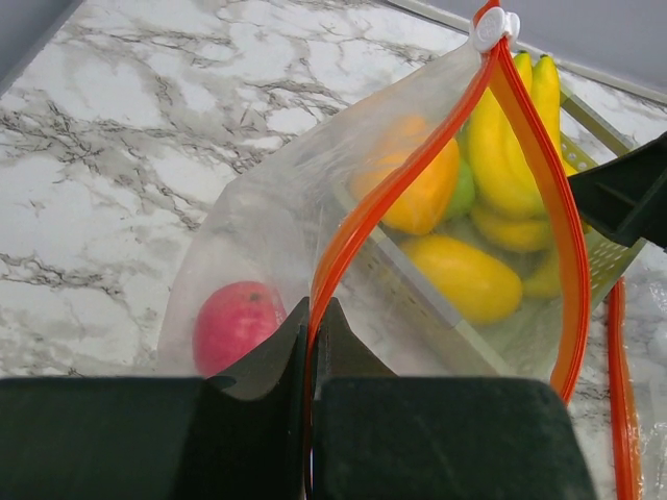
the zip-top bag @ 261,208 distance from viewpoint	37.5 cm.
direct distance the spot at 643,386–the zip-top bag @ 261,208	39.8 cm.
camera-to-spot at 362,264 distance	37.2 cm.
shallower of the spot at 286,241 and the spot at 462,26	The spot at 286,241.
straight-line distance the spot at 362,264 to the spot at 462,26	41.7 cm.
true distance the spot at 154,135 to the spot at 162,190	6.2 cm.
